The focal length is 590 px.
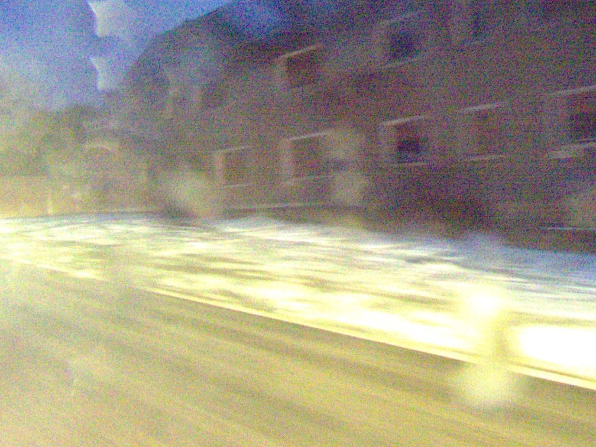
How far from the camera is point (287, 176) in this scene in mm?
20538

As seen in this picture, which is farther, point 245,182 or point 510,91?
point 245,182

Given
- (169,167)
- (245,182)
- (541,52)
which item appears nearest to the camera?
(541,52)

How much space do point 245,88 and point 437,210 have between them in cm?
957

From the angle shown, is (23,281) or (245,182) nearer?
(23,281)

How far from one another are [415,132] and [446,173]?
1.80m

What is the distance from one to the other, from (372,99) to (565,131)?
20.1 ft

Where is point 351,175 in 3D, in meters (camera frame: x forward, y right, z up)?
(18.13, 1.66, 1.44)

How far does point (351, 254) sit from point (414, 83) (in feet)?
21.6

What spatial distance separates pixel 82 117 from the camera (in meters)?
42.1

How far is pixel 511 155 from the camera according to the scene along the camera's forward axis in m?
13.8

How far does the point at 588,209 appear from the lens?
12046 millimetres

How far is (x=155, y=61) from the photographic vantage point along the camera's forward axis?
3290 cm

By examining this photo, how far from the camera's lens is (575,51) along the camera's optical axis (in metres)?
12.4

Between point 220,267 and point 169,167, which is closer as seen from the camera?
point 220,267

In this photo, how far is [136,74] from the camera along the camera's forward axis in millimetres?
33820

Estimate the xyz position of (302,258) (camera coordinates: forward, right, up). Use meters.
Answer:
(11.42, 0.11, -0.64)

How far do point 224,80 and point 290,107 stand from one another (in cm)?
408

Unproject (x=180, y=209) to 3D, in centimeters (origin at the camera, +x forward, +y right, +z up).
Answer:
(2553, -480, 60)

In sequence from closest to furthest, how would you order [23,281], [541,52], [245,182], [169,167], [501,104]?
[23,281] → [541,52] → [501,104] → [245,182] → [169,167]

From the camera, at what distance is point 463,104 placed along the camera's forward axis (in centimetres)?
1478

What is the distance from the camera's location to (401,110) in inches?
647

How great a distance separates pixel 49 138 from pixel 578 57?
113 feet
